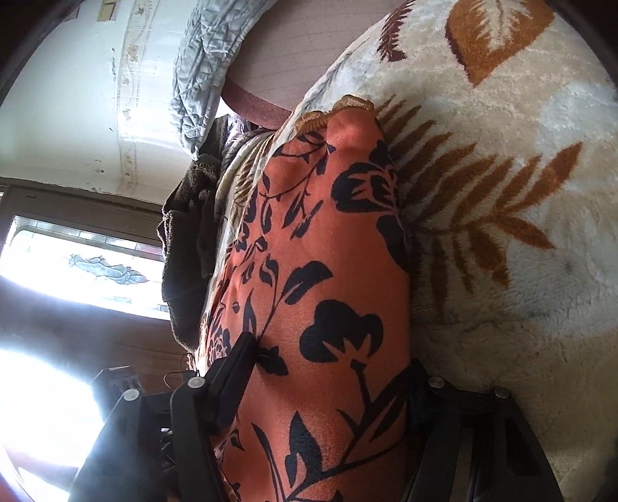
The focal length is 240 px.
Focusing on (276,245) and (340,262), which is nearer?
(340,262)

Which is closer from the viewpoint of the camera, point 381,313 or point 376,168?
point 381,313

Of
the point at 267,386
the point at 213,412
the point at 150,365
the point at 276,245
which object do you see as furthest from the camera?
the point at 150,365

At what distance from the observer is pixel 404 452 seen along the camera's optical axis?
61 mm

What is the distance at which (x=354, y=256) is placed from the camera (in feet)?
0.278

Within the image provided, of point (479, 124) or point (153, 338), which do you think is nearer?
point (479, 124)

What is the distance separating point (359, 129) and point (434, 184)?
0.159 feet

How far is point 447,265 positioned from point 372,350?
0.171 feet

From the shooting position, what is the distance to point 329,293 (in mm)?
83

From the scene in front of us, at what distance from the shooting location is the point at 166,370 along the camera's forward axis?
910 mm

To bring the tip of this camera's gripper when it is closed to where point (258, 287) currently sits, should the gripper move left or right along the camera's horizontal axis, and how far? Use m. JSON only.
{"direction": "left", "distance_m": 0.033}

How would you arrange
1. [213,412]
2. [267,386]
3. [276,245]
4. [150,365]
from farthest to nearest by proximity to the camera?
[150,365], [276,245], [267,386], [213,412]

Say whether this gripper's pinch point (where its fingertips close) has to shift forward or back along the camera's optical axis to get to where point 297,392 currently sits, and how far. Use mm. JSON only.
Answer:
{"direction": "back", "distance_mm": 49}

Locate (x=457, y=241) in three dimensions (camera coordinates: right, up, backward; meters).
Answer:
(0.062, 0.013, -0.089)

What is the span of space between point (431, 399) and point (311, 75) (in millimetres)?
467

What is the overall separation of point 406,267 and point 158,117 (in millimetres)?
1042

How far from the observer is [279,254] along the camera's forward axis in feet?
0.413

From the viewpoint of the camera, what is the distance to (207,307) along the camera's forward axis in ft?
1.783

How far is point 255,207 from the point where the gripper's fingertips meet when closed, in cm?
10.6

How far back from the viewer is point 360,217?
9.0 centimetres

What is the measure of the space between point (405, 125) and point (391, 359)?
0.452ft

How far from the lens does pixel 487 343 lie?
2.72 inches

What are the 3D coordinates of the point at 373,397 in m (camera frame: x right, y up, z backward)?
(0.019, -0.041, -0.067)

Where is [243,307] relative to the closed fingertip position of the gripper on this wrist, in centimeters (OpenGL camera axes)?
(-4.5, 1.4, -1.6)

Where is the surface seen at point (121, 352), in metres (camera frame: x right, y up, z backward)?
(-0.910, -0.380, -0.803)

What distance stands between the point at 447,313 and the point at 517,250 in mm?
40

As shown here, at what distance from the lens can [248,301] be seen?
0.142 metres
